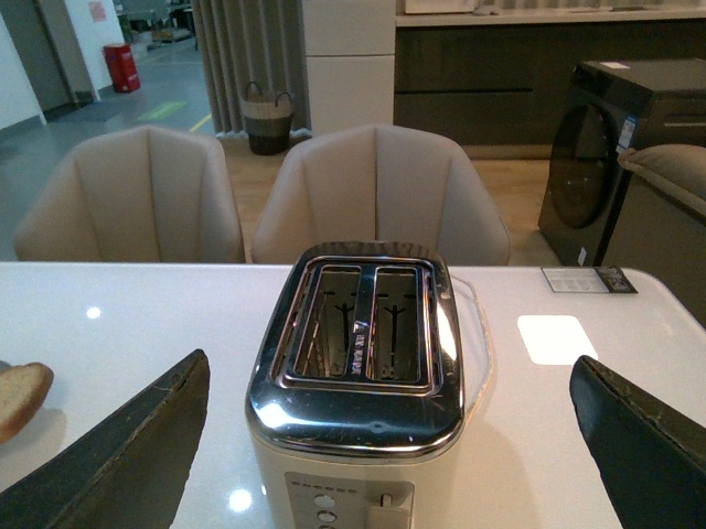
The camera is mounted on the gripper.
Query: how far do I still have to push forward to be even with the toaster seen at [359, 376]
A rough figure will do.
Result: 15 cm
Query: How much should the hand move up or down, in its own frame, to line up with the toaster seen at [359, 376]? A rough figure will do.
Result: down 15 cm
